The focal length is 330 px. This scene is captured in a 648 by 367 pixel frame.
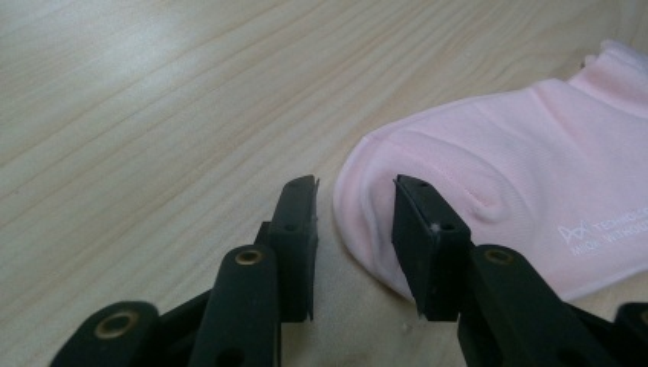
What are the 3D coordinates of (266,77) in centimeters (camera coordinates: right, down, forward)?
(-2.4, -4.5, 14.1)

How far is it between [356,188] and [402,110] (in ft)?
0.182

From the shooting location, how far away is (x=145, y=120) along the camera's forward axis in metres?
0.127

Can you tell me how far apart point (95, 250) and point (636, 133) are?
190 millimetres

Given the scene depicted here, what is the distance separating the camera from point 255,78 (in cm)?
14.1

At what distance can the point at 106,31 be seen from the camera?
0.479 ft

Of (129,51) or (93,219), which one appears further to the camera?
(129,51)

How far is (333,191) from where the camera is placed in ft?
0.348

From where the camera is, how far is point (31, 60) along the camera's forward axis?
0.135 meters

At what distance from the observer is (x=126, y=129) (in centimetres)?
12.4

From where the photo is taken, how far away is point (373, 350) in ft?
0.318

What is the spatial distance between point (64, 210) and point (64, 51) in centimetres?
7.5

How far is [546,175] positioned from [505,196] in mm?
20

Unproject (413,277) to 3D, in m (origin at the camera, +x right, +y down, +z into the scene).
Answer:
(0.022, 0.023, 0.079)

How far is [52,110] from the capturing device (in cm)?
12.5

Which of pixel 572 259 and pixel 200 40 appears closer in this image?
pixel 572 259

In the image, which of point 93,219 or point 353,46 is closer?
point 93,219

